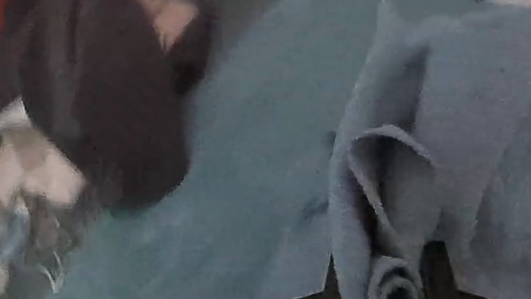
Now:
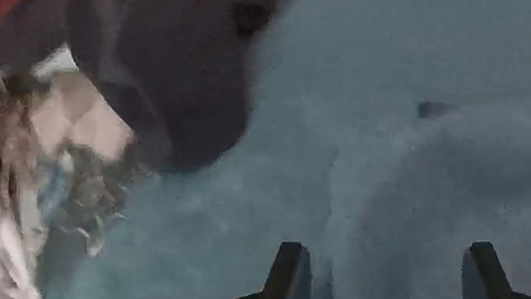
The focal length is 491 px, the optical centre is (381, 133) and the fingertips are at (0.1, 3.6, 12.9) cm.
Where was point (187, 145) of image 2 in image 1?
[135, 189]
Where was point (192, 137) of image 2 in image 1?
[139, 181]
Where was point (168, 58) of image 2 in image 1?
[117, 112]
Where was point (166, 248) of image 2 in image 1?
[122, 279]
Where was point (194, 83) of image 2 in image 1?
[139, 133]
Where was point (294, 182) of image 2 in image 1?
[233, 217]
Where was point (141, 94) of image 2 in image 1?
[92, 143]
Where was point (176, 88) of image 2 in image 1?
[123, 137]
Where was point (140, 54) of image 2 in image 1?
[90, 107]
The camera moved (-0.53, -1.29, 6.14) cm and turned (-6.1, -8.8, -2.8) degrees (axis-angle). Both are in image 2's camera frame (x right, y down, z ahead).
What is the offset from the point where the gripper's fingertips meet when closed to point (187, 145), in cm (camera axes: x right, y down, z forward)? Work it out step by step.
Match in image 1: (135, 189)
Lens distortion: too large to triangulate
Depth ~ 31.9 cm
Right of the camera ~ -13.3 cm
Down from the camera ~ 0.9 cm
Offset = (right, down, depth) - fingertips = (-13.3, 0.9, 31.9) - (0.1, 3.6, 12.9) = (-13.4, -2.7, 19.0) cm
Would closing now pinch that exact spot? no
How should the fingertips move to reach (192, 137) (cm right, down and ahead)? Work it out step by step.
Match in image 1: (139, 181)
Lens distortion: too large to triangulate
Depth ~ 31.9 cm
Right of the camera ~ -12.9 cm
Down from the camera ~ 0.3 cm
Offset = (right, down, depth) - fingertips = (-12.9, 0.3, 31.9) - (0.1, 3.6, 12.9) = (-13.0, -3.3, 19.0) cm
Would closing now pinch that exact spot? no
